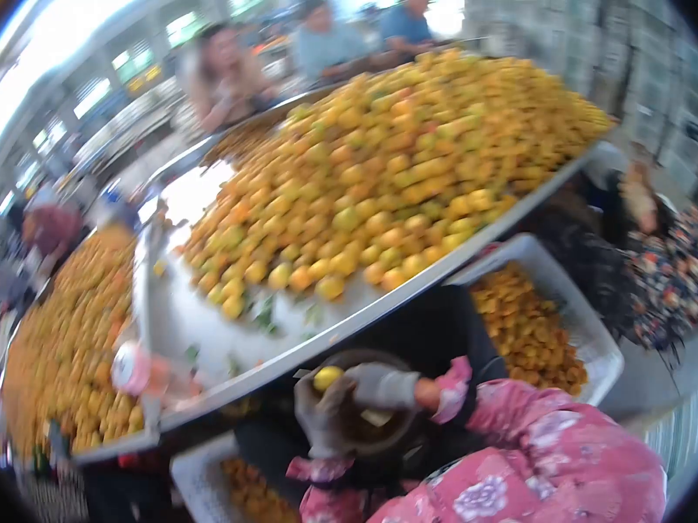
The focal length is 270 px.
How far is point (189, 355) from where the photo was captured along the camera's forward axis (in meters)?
0.466

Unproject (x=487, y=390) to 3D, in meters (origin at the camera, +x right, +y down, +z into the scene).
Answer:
(0.184, 0.173, 0.292)

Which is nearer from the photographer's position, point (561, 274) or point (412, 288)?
point (412, 288)

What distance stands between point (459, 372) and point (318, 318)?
268mm

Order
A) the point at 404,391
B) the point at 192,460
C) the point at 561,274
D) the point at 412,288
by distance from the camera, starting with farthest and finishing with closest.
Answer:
the point at 561,274
the point at 192,460
the point at 412,288
the point at 404,391

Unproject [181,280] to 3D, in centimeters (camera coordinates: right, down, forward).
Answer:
(-41.3, 4.9, 56.3)

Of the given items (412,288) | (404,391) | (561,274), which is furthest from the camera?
(561,274)

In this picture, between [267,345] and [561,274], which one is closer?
[267,345]

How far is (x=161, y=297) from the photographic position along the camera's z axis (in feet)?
1.861

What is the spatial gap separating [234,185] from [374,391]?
59.7cm

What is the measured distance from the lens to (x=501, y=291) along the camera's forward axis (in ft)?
2.195

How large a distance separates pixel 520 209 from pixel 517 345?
0.369 m

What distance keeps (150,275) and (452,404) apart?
2.361 feet

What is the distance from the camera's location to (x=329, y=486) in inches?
11.19

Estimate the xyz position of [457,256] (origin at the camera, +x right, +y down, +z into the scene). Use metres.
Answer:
(0.191, -0.008, 0.444)

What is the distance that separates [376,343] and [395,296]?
13.69 inches

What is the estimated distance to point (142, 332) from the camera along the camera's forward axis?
0.456m

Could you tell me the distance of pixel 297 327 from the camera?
484 mm

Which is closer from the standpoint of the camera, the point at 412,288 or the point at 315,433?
the point at 315,433

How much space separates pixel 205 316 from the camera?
0.513 m

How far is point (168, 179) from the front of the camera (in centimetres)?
92.5

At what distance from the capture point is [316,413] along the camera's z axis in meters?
0.326

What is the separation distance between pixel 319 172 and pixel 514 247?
56.4cm
